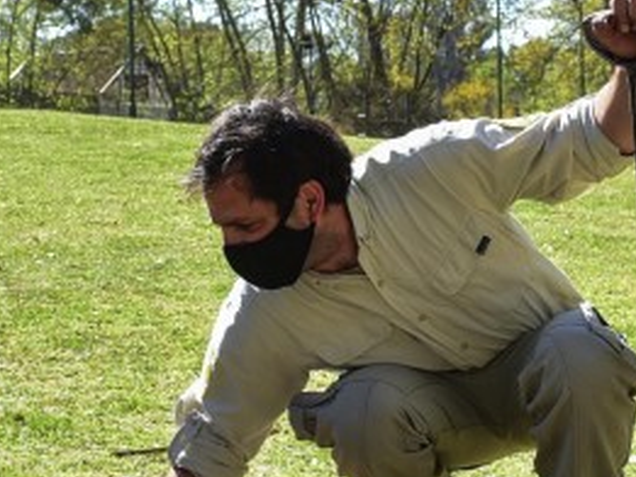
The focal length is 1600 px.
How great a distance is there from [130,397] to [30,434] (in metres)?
0.81

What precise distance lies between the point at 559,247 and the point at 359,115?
1176 inches

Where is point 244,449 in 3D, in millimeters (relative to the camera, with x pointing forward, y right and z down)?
(3291, -152, 435)

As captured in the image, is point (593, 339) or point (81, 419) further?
point (81, 419)

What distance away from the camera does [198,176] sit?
3.25 metres

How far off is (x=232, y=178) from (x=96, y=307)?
578 centimetres

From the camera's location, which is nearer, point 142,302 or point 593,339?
point 593,339

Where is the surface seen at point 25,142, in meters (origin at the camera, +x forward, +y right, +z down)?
(18.92, -3.50, -1.15)

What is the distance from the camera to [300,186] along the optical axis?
3.22 metres

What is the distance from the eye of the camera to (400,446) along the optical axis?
11.2ft

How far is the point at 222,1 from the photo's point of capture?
44.9 metres

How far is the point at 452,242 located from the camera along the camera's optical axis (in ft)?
11.2

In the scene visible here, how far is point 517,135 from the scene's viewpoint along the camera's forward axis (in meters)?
3.36

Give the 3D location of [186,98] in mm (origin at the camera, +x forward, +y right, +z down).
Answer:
(46919, -3889, -4126)

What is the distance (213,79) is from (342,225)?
2167 inches

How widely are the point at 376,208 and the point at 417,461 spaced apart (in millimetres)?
558

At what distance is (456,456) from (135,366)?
375 centimetres

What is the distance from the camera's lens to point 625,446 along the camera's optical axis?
131 inches

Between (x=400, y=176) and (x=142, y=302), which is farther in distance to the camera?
(x=142, y=302)

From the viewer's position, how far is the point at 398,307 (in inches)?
136

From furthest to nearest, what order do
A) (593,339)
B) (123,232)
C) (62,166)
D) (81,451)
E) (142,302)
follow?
(62,166) > (123,232) > (142,302) > (81,451) > (593,339)

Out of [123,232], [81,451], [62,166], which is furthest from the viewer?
[62,166]

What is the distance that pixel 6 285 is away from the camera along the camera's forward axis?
954 centimetres
